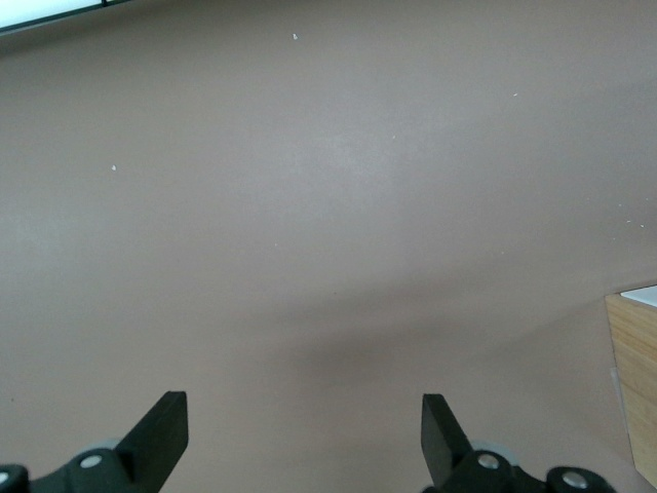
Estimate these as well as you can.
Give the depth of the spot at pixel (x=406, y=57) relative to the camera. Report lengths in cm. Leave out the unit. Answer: 52
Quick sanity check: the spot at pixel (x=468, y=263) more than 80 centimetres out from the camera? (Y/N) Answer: N.
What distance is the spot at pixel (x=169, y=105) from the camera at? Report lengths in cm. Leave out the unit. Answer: 55
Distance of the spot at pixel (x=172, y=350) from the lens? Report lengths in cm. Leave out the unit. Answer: 59
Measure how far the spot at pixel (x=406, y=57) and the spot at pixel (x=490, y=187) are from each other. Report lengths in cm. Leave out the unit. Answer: 20
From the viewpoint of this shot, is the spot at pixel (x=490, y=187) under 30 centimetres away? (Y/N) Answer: N.
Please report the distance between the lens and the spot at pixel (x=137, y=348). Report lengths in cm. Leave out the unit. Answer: 59
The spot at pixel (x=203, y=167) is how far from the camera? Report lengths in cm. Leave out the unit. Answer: 56
